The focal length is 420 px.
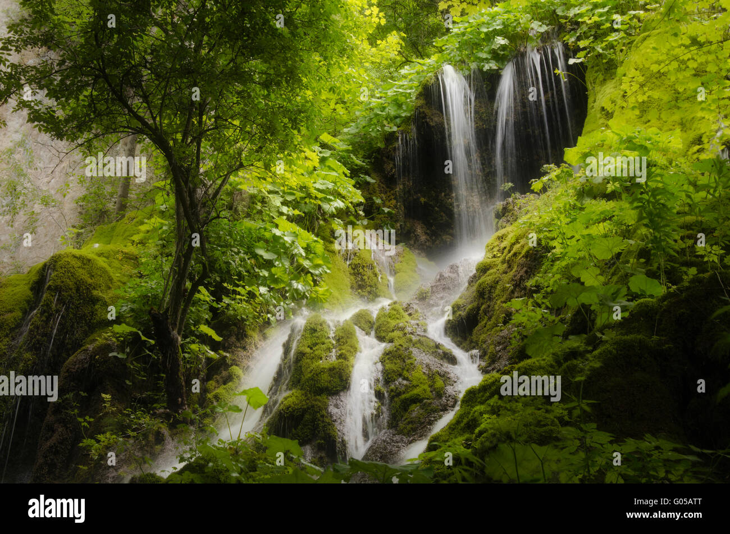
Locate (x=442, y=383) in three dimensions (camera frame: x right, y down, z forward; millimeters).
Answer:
(911, 1362, 4953)

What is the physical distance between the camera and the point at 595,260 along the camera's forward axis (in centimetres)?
411

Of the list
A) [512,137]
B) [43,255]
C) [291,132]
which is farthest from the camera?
[43,255]

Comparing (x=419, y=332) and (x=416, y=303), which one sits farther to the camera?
(x=416, y=303)

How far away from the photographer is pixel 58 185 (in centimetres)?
1247

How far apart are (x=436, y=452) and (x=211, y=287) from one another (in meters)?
4.74

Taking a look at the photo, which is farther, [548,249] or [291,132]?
[548,249]

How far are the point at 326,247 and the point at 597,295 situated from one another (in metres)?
5.51

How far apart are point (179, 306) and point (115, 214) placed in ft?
20.9

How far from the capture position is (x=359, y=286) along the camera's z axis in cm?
798

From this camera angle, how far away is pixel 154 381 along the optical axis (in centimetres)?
498

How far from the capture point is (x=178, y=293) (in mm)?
4754

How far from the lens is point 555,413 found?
2551 mm

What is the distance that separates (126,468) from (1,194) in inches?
426

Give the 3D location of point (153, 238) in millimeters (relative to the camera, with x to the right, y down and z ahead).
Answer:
(-2977, -395, 5953)

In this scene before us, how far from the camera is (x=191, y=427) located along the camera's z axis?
506cm

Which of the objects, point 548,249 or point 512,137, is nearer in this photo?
point 548,249

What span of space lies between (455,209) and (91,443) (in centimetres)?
790

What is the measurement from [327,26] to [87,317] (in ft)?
15.0

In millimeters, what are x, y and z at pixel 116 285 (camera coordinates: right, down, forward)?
(-3440, 257, 5852)

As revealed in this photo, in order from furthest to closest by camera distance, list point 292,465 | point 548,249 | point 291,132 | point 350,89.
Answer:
point 350,89 → point 548,249 → point 291,132 → point 292,465

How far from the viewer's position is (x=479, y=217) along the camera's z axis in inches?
371

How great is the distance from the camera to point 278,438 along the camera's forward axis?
2.26m
